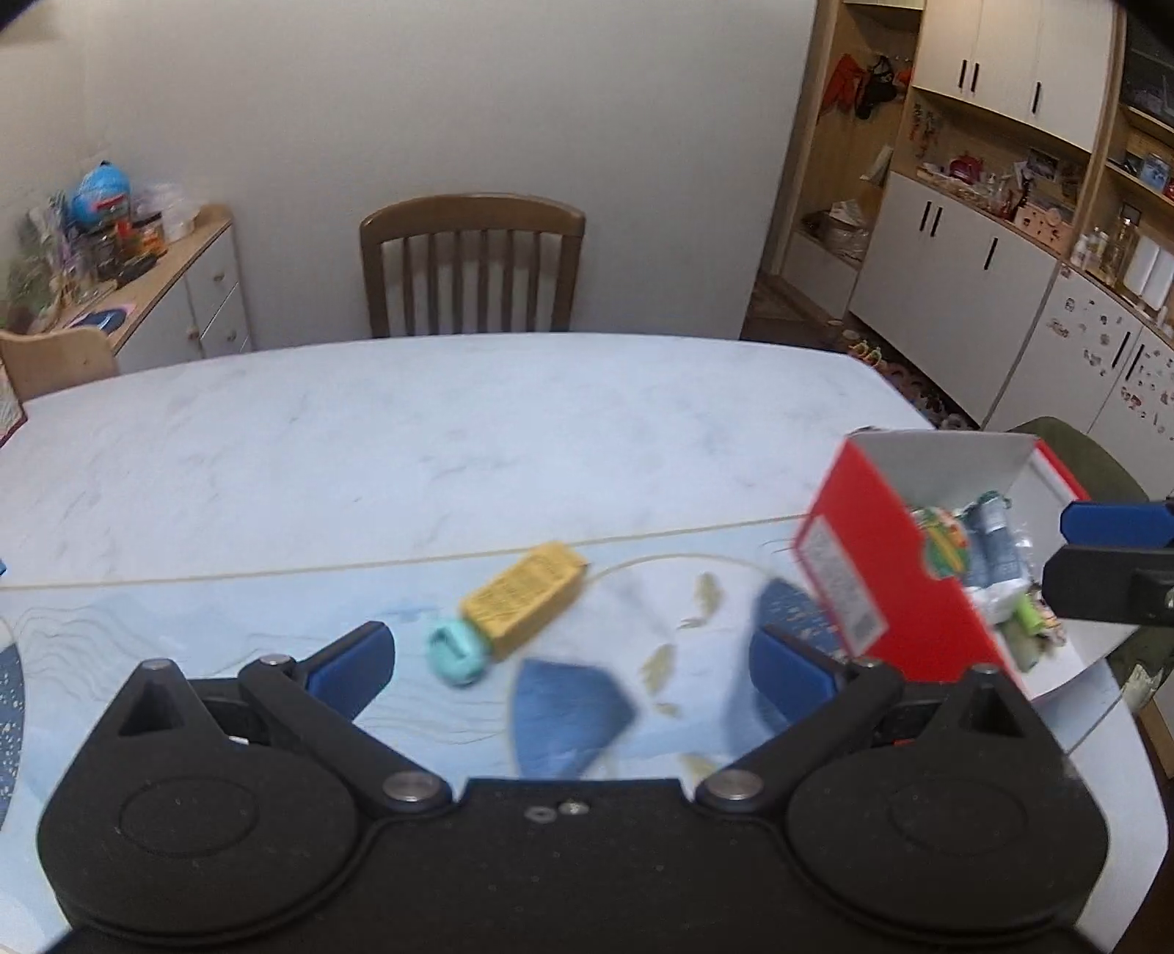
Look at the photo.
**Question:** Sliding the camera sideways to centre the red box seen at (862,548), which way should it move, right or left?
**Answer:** right

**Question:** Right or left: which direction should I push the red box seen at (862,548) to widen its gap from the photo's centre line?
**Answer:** right

